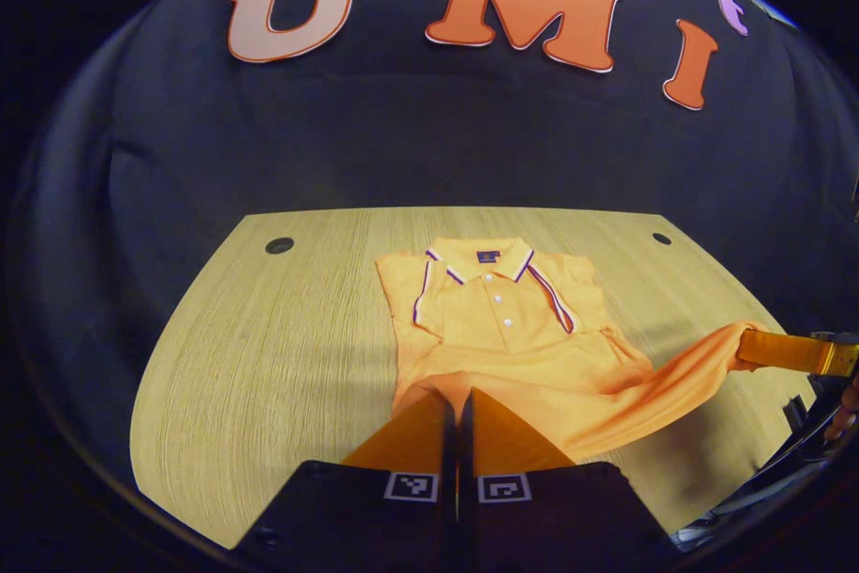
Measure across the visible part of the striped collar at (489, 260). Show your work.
Real size ≈ 13.8 cm
Edges: (436, 260), (529, 260)
Size in pixels = 529 - 436 = 93 px
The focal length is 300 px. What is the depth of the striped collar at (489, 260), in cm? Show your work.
Depth = focal length × real size / size in pixels = 300 × 13.8 / 93 = 44.5 cm
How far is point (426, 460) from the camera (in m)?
0.08
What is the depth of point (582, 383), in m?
0.27
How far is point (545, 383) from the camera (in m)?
0.27
